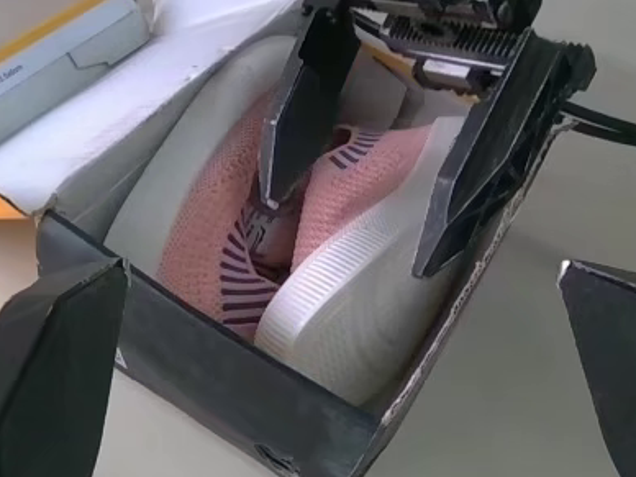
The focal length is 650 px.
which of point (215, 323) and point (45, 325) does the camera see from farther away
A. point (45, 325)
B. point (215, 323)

B

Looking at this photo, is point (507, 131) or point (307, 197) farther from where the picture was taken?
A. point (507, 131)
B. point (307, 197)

B

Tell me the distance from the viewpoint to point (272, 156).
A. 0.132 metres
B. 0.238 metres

B

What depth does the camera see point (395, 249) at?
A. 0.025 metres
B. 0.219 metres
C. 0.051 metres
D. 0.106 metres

B

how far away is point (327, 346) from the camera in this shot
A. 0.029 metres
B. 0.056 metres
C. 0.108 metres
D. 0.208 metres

D

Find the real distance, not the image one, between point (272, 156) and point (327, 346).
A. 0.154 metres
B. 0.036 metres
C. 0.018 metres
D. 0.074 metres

D

